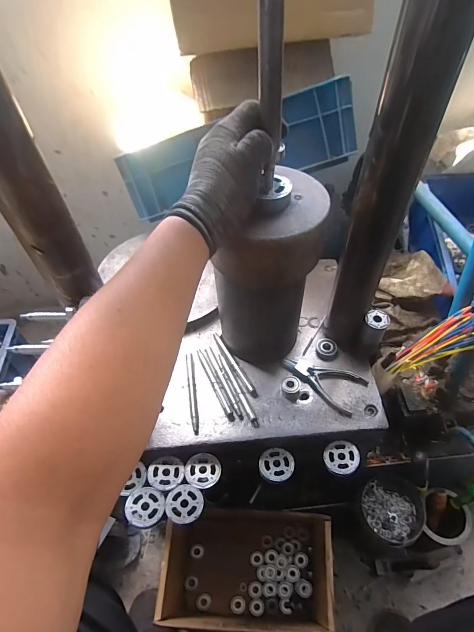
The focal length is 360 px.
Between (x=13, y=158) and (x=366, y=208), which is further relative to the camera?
(x=366, y=208)

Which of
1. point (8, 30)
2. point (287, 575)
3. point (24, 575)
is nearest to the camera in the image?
point (24, 575)

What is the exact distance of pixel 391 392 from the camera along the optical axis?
642mm

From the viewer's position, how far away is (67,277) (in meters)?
0.47

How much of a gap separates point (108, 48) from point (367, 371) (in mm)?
818

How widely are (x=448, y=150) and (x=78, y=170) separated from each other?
971 millimetres

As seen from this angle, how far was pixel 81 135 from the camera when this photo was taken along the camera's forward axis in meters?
0.95

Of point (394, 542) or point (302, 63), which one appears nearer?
point (394, 542)

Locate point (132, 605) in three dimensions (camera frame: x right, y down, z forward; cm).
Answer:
(-21.9, 61.3, 66.9)

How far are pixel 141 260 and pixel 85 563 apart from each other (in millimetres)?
219

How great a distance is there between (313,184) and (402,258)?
0.54 metres

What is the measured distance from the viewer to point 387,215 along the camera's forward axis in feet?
1.42

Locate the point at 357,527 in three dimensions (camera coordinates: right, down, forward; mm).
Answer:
(281, 497, 738)

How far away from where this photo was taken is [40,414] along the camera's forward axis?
200 millimetres

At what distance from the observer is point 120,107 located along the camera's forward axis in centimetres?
91.1

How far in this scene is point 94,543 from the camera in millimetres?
218

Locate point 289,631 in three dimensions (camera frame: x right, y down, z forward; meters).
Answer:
(0.088, 0.534, 0.513)

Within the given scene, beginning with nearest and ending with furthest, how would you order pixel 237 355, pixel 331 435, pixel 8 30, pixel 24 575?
pixel 24 575
pixel 331 435
pixel 237 355
pixel 8 30

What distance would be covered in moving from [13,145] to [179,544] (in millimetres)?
655

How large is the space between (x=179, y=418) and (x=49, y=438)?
344 millimetres

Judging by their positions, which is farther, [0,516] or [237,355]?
[237,355]

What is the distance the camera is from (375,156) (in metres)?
0.40

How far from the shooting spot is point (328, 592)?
54.1cm
